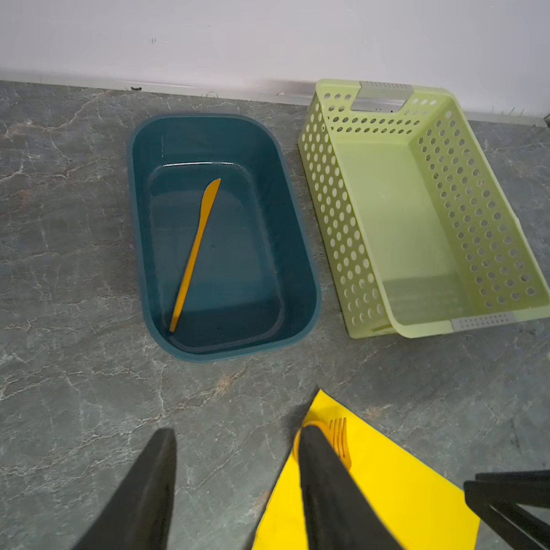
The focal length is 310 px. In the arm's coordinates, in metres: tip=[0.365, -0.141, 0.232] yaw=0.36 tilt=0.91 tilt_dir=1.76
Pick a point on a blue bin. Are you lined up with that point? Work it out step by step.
Blue bin: pixel (252, 306)
Going straight down, the gripper lands at: (179, 430)
Gap right in the image ≈ 0.071 m
Gap up in the image ≈ 0.113 m
Image right, in the arm's axes = (cos(yaw), sin(yaw)) = (cos(0.36), sin(0.36)) = (0.936, 0.352)
Image up, in the arm's axes = (-sin(yaw), cos(yaw)) = (-0.352, 0.936)
Move = gap right · image right + gap up · image up = 0.071 · (0.936, 0.352) + 0.113 · (-0.352, 0.936) = (0.027, 0.131) m
New position = tip + move = (0.365, -0.141) + (0.027, 0.131) = (0.392, -0.010) m
Distance to move = √(0.027² + 0.131²) = 0.134 m
Lined up (within 0.02 m)? 0.134 ≥ 0.02, so no
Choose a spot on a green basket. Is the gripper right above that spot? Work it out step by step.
Green basket: pixel (429, 255)
Going straight down, the gripper lands at: (179, 430)
Gap right in the image ≈ 0.322 m
Gap up in the image ≈ 0.194 m
Image right, in the arm's axes = (cos(yaw), sin(yaw)) = (cos(0.36), sin(0.36)) = (0.936, 0.352)
Image up, in the arm's axes = (-sin(yaw), cos(yaw)) = (-0.352, 0.936)
Move = gap right · image right + gap up · image up = 0.322 · (0.936, 0.352) + 0.194 · (-0.352, 0.936) = (0.233, 0.295) m
New position = tip + move = (0.365, -0.141) + (0.233, 0.295) = (0.598, 0.154) m
Distance to move = √(0.233² + 0.295²) = 0.376 m
Lined up (within 0.02 m)? 0.376 ≥ 0.02, so no
